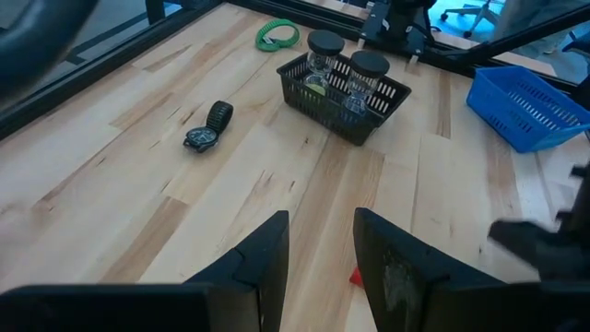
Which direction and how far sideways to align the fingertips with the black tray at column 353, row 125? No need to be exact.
Best guess: 6 centimetres right.
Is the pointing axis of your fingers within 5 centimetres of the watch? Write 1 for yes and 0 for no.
0
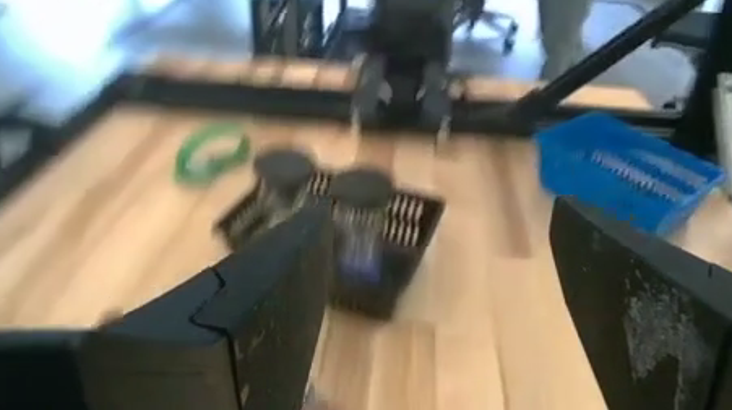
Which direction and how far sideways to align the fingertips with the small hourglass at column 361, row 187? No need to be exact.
Best guess: 4 centimetres left.
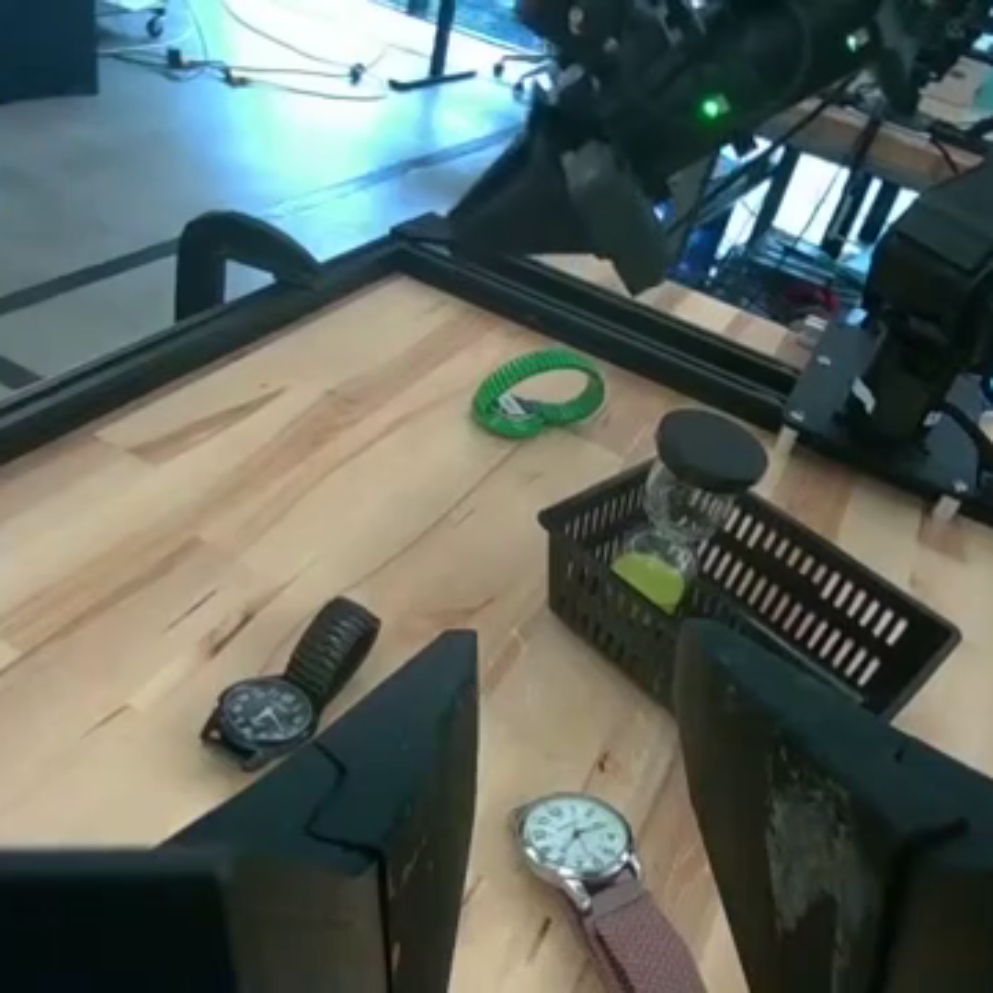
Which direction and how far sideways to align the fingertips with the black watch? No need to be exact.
Best guess: 10 centimetres left.
